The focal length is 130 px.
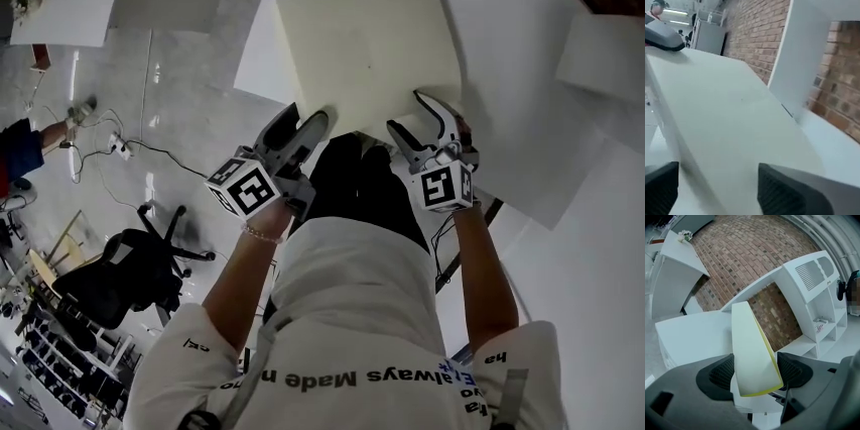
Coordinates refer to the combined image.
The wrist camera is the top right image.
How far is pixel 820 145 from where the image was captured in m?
0.50

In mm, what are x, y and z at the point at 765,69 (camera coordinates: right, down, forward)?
(119, -313, 1063)

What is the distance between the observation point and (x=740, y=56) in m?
1.58

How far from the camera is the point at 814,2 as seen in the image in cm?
39.8

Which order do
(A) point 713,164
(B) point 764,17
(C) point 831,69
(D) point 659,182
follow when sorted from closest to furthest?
(D) point 659,182 < (A) point 713,164 < (C) point 831,69 < (B) point 764,17

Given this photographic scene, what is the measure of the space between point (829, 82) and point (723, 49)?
224.1 centimetres

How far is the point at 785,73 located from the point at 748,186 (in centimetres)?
46.7

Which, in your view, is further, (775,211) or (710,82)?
(710,82)

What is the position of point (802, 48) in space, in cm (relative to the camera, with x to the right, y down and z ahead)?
(20.8, -22.7, 48.6)

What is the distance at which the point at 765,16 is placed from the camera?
110.2 centimetres

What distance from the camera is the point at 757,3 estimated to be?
1.26 meters

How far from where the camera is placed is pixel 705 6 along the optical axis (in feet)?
11.21

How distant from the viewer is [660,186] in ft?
0.18

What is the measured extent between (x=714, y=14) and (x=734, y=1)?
599 millimetres

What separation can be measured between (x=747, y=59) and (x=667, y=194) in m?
1.46

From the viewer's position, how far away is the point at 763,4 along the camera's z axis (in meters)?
1.15

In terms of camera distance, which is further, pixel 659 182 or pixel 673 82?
pixel 673 82

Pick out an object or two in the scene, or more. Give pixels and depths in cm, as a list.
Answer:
- board (723, 131): 10.0 cm
